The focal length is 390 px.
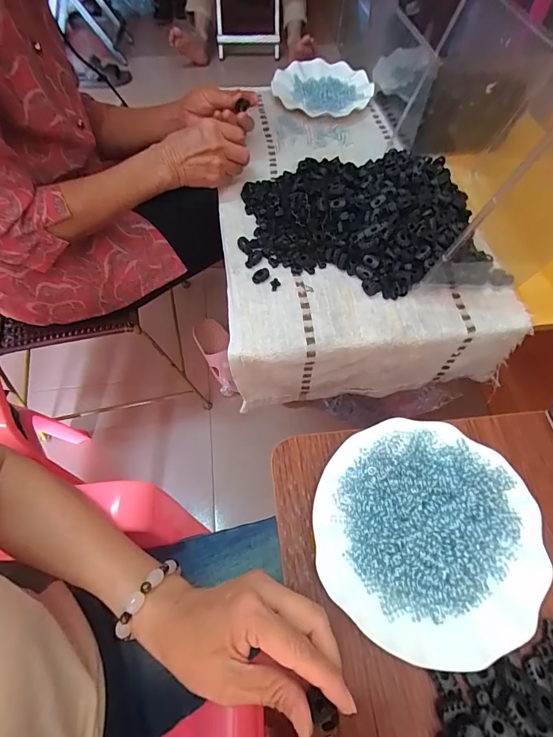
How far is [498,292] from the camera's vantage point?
1.653ft

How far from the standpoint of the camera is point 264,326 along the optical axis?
0.473 metres

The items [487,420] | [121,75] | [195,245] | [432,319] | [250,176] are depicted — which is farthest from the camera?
[121,75]

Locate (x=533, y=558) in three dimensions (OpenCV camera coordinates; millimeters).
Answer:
(205, 152, 310)

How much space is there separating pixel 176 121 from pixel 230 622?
2.208 ft

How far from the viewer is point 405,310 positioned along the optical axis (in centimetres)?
48.9

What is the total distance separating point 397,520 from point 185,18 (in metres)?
1.790

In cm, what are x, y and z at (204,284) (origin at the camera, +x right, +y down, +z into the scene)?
(-21.1, -24.7, 114.1)

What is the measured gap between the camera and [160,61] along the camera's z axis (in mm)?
1471

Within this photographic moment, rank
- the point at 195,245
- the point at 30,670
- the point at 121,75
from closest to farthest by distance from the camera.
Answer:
the point at 30,670 < the point at 195,245 < the point at 121,75

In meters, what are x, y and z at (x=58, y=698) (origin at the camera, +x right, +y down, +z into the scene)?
(-0.156, 0.237, 0.278)

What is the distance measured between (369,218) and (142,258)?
0.347 m

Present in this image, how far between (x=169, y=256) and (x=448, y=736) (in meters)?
0.634

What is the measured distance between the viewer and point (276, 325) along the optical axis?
47.4 cm

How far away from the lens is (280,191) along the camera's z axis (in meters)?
0.553

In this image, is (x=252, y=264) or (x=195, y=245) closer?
(x=252, y=264)

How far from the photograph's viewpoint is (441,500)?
1.058ft

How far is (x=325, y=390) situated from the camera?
0.559m

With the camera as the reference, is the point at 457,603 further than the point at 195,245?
No

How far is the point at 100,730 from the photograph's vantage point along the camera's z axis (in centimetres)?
31.4

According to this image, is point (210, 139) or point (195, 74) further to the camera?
point (195, 74)

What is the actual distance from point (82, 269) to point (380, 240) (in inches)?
16.74

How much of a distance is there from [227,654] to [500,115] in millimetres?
739
